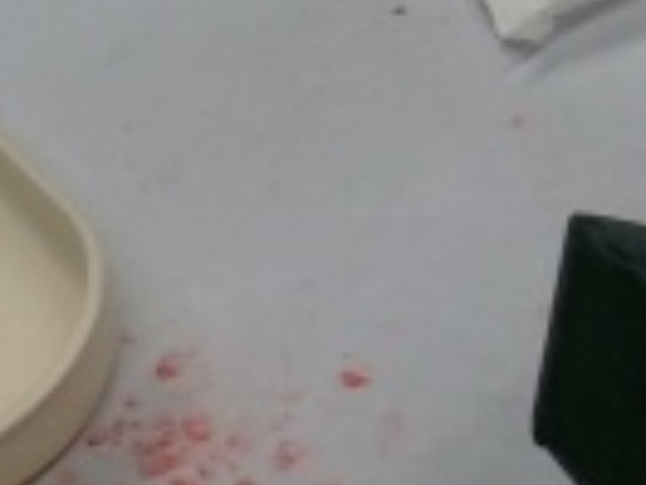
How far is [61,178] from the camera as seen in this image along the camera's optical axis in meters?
0.217

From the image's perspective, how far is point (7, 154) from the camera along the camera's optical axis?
0.198 metres

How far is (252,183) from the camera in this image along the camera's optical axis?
20.9cm

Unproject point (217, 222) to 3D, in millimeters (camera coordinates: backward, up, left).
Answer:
(-203, 4, 21)

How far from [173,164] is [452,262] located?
61 mm

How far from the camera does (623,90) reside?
214mm

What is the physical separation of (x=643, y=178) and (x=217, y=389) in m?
0.083

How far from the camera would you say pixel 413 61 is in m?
0.228

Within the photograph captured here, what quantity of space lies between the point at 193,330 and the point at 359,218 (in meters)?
0.038

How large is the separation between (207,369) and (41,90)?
92 millimetres

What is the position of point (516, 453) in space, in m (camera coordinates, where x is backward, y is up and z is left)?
(-0.164, -0.032, -0.028)

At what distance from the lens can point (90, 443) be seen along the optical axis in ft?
0.564

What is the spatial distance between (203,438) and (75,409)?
2.1cm

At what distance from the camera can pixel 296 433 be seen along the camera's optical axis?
17.0cm

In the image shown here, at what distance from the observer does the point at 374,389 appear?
17.4 cm

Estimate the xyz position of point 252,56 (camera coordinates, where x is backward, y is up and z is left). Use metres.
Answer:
(-0.236, 0.040, 0.016)

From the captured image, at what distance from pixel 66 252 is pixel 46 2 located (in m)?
0.097

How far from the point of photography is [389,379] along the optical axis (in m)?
0.176
